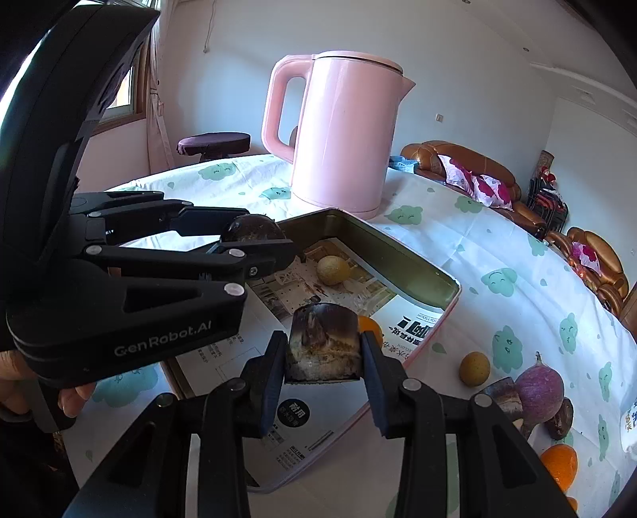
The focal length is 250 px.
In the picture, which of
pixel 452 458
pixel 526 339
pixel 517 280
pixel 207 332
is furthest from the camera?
pixel 517 280

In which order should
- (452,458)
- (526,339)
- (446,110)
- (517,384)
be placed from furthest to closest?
(446,110) > (526,339) > (517,384) > (452,458)

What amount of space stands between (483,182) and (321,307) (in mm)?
2872

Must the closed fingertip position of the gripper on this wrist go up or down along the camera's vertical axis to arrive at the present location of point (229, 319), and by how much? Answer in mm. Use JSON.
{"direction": "up", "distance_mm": 21}

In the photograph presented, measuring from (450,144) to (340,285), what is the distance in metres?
2.880

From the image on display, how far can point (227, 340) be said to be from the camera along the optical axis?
158mm

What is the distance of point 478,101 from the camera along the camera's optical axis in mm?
1984

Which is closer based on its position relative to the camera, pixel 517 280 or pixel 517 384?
pixel 517 384

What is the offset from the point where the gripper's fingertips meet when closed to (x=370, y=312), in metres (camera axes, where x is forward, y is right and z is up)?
(0.072, 0.040, 0.005)

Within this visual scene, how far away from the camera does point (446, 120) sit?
84.96 inches

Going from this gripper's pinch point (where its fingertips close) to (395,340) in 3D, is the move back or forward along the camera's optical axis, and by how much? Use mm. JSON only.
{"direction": "forward", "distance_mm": 47}

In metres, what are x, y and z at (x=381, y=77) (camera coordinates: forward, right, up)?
(0.213, 0.071, 0.234)

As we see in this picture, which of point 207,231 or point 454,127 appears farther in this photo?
point 454,127

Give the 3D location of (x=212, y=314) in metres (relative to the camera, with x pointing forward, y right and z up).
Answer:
(0.070, -0.034, -0.013)

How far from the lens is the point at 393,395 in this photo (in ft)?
0.236

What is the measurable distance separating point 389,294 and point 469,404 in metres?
0.160

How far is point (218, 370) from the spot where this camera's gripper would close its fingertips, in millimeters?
73

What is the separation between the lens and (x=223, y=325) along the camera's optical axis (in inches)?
3.01

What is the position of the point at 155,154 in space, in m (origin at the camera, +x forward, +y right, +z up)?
(1.562, -1.435, 1.041)

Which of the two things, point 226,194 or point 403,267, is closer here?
point 403,267

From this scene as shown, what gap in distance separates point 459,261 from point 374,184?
0.157 meters

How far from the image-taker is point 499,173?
2.372 metres

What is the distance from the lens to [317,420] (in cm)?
12.5

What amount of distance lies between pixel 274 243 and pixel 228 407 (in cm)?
8.5

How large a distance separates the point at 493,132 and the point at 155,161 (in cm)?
392.4

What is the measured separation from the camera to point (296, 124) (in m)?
2.028

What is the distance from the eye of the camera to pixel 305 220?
0.733 feet
